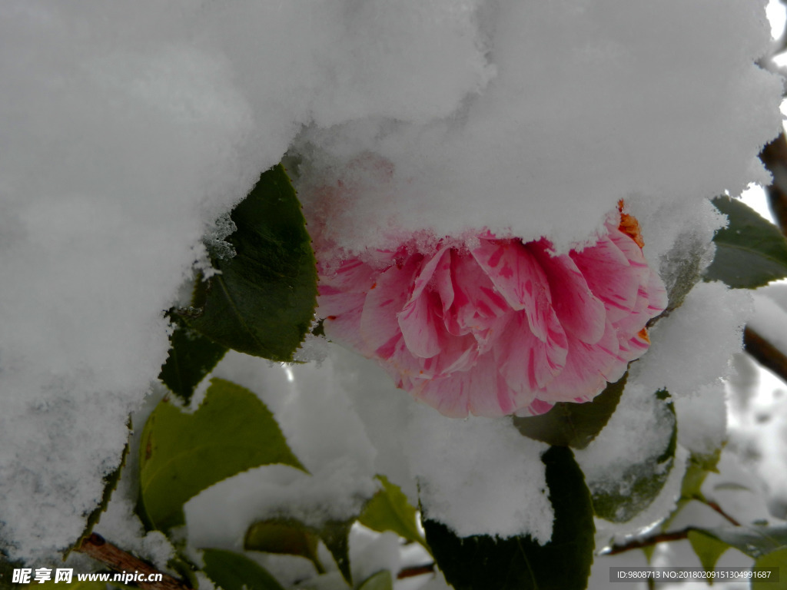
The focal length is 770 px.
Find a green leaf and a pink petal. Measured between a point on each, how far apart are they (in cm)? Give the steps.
Green leaf: pixel (262, 276), depth: about 18.4 cm
Pink petal: pixel (423, 312), depth: about 19.1 cm
Offset in the image plane: about 4.0 cm
Depth offset = 19.1 - 18.4 = 0.7 cm
Distance = sqrt(offset in the image plane^2 + depth offset^2) = sqrt(4.0^2 + 0.7^2) = 4.1 cm
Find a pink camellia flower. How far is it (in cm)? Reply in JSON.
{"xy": [496, 319], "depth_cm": 19.3}
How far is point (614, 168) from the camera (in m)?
0.157
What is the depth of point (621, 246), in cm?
17.8
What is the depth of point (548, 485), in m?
0.252
